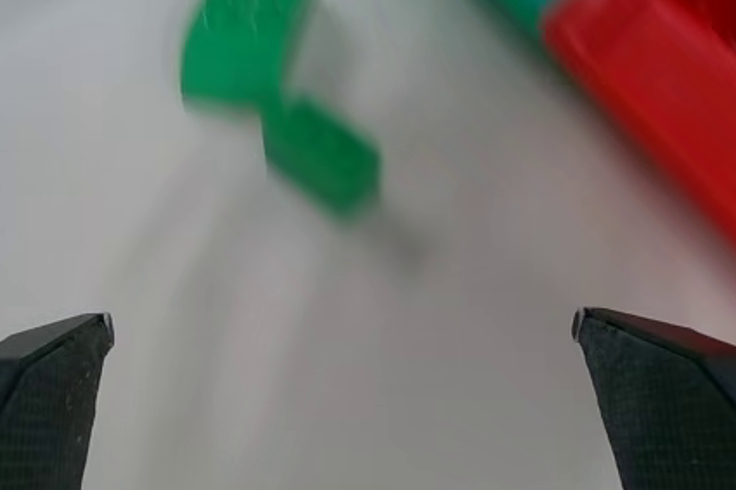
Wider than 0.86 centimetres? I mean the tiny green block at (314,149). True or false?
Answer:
true
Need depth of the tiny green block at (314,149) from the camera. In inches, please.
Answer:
7.8
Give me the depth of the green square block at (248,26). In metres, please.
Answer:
0.217
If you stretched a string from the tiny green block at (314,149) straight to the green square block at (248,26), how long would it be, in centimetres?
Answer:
5.2
